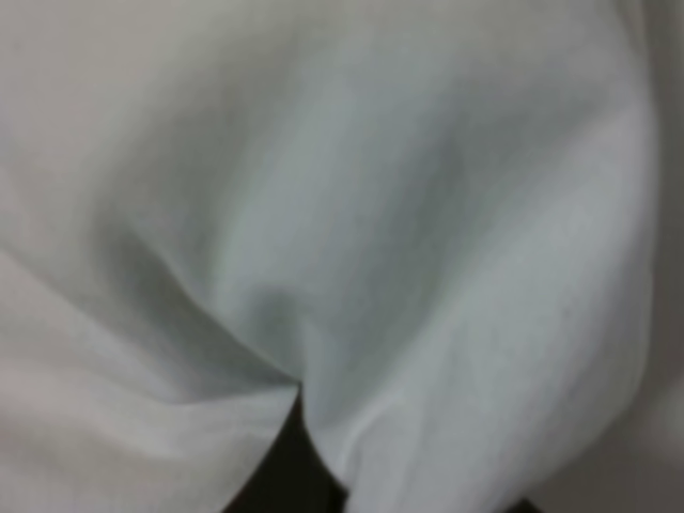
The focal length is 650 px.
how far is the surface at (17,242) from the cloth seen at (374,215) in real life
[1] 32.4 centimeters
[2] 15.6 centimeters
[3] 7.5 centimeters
[3]
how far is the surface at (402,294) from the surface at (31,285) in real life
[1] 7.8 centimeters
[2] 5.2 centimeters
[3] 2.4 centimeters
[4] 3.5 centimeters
[1]
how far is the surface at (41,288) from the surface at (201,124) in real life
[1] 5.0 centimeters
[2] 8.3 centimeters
[1]
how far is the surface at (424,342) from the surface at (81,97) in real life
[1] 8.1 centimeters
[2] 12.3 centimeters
[1]
